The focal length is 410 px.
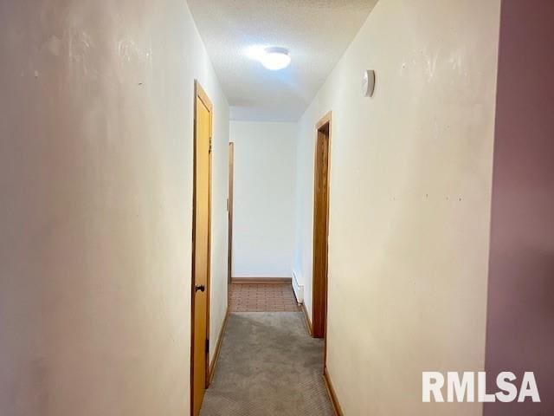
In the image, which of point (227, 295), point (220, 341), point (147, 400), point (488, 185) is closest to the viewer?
point (488, 185)

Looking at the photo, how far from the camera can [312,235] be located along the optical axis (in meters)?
3.99

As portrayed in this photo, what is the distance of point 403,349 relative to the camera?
57.5 inches

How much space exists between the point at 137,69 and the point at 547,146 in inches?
43.6

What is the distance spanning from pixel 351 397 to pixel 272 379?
1011 mm

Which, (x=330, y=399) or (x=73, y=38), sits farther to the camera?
(x=330, y=399)

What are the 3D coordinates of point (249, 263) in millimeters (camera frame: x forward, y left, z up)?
(6020, 404, -826)

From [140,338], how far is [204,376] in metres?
1.77

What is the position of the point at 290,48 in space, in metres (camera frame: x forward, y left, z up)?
(2.54, -0.08, 0.99)

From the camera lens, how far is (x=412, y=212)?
139 cm

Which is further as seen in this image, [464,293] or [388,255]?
[388,255]

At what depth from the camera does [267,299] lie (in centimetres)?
528

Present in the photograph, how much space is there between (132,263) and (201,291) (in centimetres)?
144

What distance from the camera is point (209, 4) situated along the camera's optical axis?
191cm

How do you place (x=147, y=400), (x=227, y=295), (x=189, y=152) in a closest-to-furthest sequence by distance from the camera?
(x=147, y=400), (x=189, y=152), (x=227, y=295)

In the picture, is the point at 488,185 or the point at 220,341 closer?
the point at 488,185

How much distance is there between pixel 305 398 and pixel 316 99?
8.51 ft

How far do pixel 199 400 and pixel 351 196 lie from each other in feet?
5.41

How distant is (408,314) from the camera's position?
4.68ft

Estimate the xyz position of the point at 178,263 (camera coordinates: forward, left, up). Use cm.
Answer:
(187, 45, -25)

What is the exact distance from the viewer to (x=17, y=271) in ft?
2.14

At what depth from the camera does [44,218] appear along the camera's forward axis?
2.38 feet

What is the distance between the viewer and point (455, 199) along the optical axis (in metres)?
1.08
